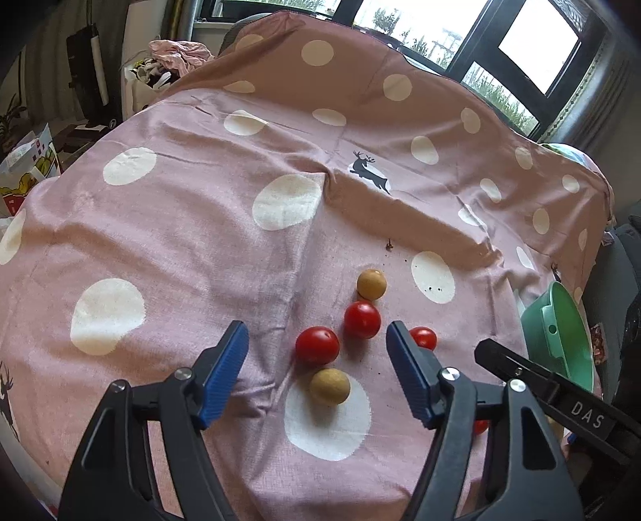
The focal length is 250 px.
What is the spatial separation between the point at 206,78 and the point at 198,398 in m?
0.576

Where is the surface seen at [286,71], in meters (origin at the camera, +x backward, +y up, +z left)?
(-0.406, 0.407, 0.074)

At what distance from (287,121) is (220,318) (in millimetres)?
344

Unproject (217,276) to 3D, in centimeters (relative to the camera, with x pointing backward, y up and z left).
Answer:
(-17.9, -1.1, 8.1)

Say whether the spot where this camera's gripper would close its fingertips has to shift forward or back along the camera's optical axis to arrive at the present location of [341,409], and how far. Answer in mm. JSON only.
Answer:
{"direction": "forward", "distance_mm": 23}

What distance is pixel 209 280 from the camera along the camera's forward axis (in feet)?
0.579

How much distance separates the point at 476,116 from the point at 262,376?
0.680m

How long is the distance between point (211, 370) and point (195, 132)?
31.4cm

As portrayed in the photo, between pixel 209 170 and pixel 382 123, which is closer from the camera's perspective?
pixel 209 170

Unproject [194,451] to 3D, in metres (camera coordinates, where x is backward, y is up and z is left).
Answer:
(-0.042, -0.048, 0.032)

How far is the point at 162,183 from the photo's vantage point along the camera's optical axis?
0.680 feet

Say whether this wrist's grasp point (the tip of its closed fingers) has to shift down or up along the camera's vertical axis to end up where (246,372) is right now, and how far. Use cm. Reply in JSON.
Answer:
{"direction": "down", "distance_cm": 2.6}

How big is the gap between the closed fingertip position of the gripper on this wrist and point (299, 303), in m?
0.052

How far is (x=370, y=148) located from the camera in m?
0.392

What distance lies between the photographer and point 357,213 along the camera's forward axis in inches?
10.52

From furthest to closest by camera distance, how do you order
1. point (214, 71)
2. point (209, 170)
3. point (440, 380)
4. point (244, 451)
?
point (214, 71) → point (209, 170) → point (244, 451) → point (440, 380)

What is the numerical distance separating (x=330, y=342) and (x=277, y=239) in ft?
0.298

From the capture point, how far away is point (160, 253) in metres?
0.171

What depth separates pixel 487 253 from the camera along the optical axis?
0.957ft

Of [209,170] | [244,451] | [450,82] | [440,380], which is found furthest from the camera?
[450,82]

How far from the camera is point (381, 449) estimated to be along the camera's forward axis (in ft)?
0.458

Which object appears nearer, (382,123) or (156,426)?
(156,426)

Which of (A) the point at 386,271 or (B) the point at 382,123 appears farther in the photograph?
(B) the point at 382,123

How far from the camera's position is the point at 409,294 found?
0.783 feet

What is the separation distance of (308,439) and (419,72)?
2.167 ft

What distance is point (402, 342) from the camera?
0.099 metres

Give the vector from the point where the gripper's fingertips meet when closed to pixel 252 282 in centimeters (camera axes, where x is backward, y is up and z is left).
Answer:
(-4.1, 2.0, 4.9)
